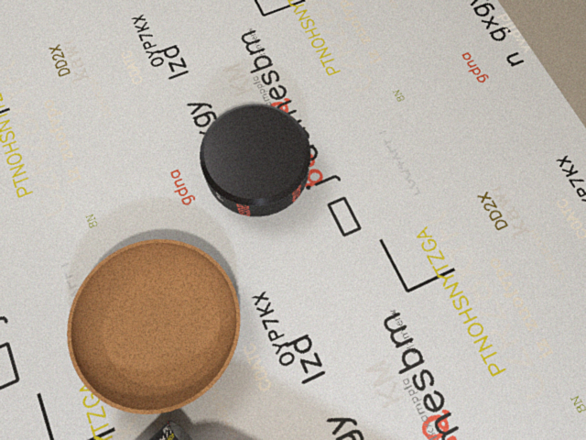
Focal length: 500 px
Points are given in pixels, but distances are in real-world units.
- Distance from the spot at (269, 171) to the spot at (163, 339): 15 centimetres
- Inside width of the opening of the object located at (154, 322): 11 centimetres
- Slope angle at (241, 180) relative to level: 0°
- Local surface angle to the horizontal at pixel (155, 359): 0°
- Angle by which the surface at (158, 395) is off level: 44°
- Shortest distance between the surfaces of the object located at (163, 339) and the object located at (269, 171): 4 centimetres
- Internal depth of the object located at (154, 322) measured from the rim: 2 centimetres
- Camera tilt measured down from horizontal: 73°
